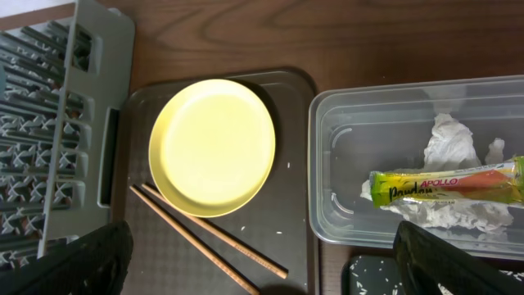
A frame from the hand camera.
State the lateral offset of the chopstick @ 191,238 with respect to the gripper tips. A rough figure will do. Left 9 cm.
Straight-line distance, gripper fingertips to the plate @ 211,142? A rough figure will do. 29 cm.
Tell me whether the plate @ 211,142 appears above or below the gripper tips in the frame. Above.
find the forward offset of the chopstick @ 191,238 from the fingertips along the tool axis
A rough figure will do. 20 cm.
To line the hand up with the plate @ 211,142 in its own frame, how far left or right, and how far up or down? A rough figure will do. Left 7 cm / down 8 cm.
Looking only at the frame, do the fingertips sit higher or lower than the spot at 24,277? Higher.
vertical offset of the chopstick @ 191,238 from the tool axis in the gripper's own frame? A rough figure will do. Down 19 cm.
